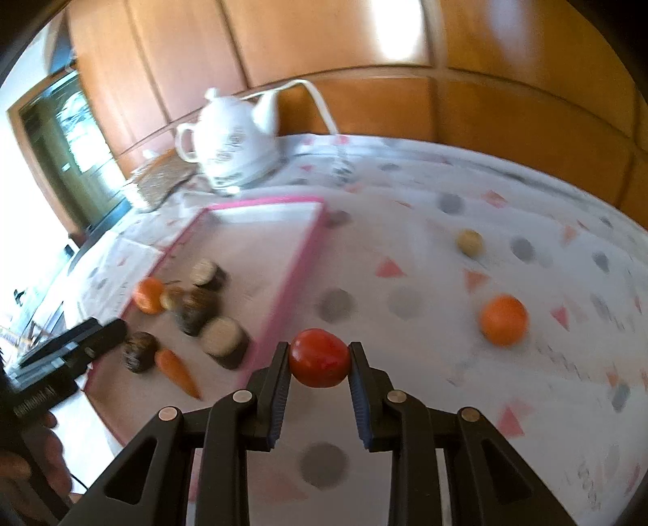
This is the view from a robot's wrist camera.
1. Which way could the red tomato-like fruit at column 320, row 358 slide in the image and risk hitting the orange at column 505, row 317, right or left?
right
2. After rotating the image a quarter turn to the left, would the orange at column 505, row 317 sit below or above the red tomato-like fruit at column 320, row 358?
above
